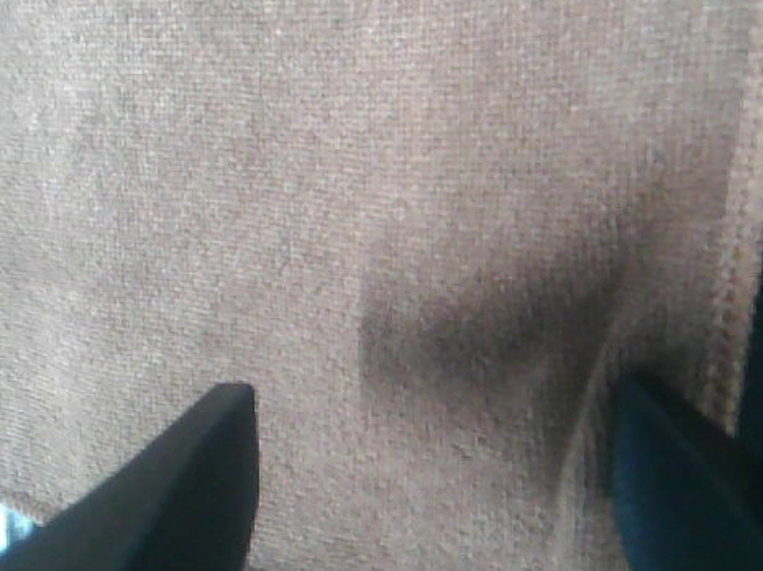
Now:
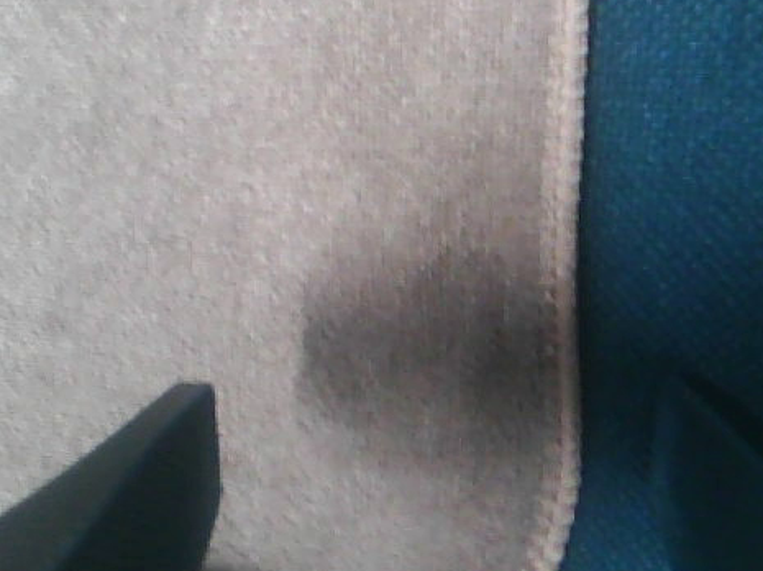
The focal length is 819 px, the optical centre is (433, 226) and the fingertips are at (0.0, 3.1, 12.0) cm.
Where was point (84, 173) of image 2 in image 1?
[240, 189]
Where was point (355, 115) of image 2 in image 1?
[517, 125]
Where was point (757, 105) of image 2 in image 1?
out of view
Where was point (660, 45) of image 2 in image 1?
out of view
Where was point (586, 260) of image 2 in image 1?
out of view
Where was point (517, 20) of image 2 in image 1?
[710, 9]
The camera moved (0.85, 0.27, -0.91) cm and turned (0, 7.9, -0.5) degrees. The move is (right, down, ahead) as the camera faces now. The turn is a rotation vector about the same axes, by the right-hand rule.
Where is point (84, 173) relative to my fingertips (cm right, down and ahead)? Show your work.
Match in image 1: (240, 189)
Lens distortion: small, but the parallax is too slight for a reliable depth
Estimated depth ~ 14.7 cm
Right of the camera = (x - centre x) * depth / focal length = (84 - 433) * 14.7 / 819 = -6.3 cm
Down from the camera = (y - centre y) * depth / focal length = (173 - 226) * 14.7 / 819 = -1.0 cm
From the fingertips = (right, down, depth) - fingertips = (-6.3, -1.0, 14.7) - (0.0, 3.1, 12.0) = (-6.3, -4.1, 2.7) cm
Would the fingertips close on that exact spot? no
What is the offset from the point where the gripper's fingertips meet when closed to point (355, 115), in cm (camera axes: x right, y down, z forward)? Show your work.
Match in image 1: (517, 125)
Lens distortion: small
Corrected for the turn = (517, 125) rotated by (0, -7.9, 0.5) degrees = (405, 126)
Parallax in x = 405 - 355 = 50 px
Pixels from centre = 405 - 433 = -28 px
Depth = (focal length * move right - pixels from centre * move ahead) / parallax = (819 * 0.85 - (-28) * (-0.91)) / 50 = (696.15 - 25.48) / 50 = 670.67 / 50 = 13.4 cm
Right of the camera = (x - centre x) * depth / focal length = (355 - 433) * 13.4 / 819 = -1.3 cm
Down from the camera = (y - centre y) * depth / focal length = (115 - 226) * 13.4 / 819 = -1.8 cm
From the fingertips = (right, down, depth) - fingertips = (-1.3, -1.8, 13.4) - (0.0, 3.1, 12.0) = (-1.3, -4.9, 1.4) cm
Would the fingertips close on that exact spot? no
